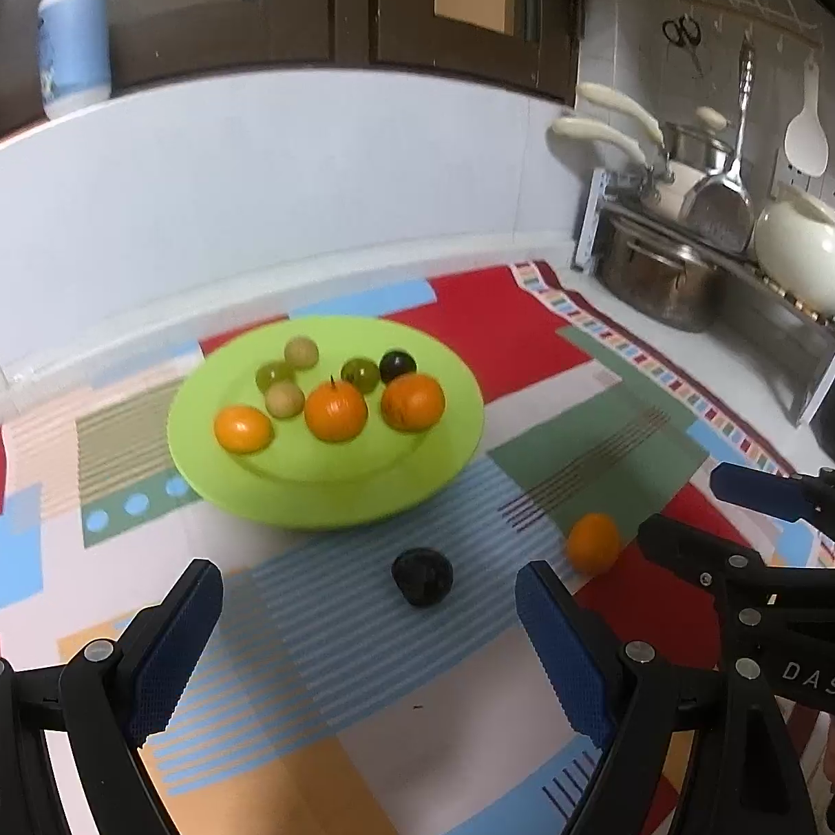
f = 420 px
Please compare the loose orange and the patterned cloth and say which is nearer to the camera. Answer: The closer one is the loose orange.
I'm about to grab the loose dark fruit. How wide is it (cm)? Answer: I'd say 2.8 cm.
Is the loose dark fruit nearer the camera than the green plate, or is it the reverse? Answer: The loose dark fruit is nearer the lens.
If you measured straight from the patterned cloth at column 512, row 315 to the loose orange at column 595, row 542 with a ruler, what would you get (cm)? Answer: Approximately 28.4 cm.
